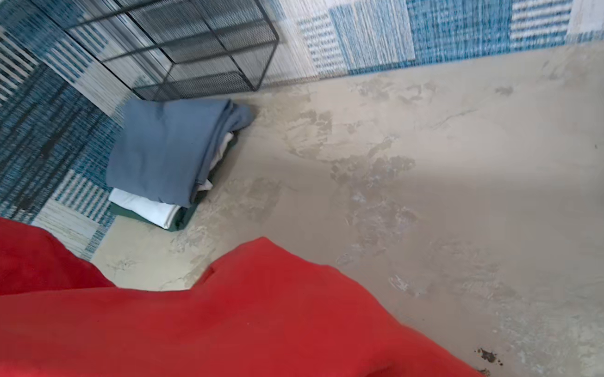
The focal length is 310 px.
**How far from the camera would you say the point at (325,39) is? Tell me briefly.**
Seen from the camera, the point at (325,39) lies at a depth of 597 mm.

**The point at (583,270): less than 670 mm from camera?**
yes

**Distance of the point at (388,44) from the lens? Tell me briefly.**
The camera sees the point at (388,44) at a depth of 555 mm.

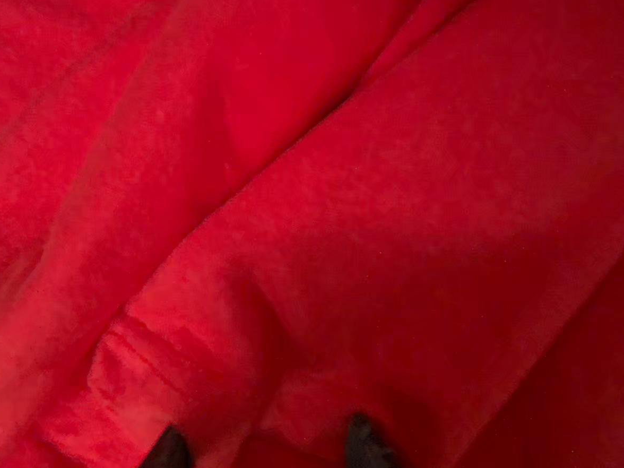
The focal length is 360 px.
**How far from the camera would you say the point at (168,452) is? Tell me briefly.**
Seen from the camera, the point at (168,452) lies at a depth of 75 mm.

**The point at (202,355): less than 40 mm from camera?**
no

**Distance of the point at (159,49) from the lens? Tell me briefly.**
The camera sees the point at (159,49) at a depth of 88 mm.

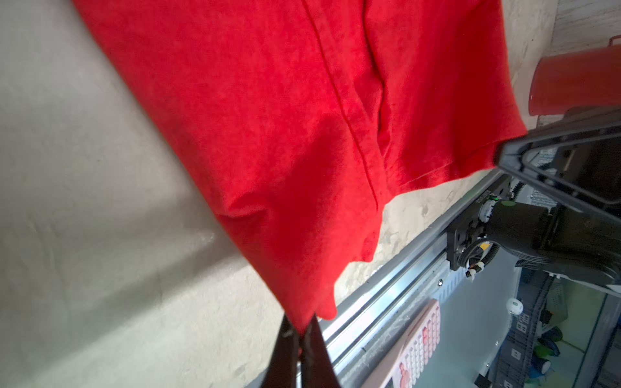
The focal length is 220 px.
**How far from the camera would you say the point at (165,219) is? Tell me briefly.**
Seen from the camera, the point at (165,219) lies at a depth of 103 mm.

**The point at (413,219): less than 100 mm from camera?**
no

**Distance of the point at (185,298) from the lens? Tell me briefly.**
The camera sees the point at (185,298) at a depth of 115 mm.

